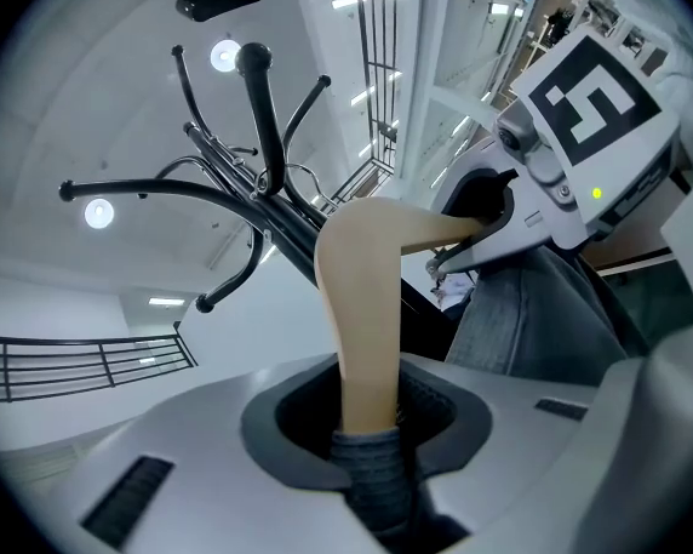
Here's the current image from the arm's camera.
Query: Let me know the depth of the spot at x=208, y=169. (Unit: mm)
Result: around 201 mm
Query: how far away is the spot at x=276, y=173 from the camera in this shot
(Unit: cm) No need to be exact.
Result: around 13 cm
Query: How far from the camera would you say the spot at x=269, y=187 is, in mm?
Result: around 138 mm
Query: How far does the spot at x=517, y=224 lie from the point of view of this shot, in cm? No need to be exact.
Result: around 9 cm
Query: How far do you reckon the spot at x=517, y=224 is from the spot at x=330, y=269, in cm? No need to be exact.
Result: around 12 cm
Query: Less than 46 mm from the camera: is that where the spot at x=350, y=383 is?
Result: no
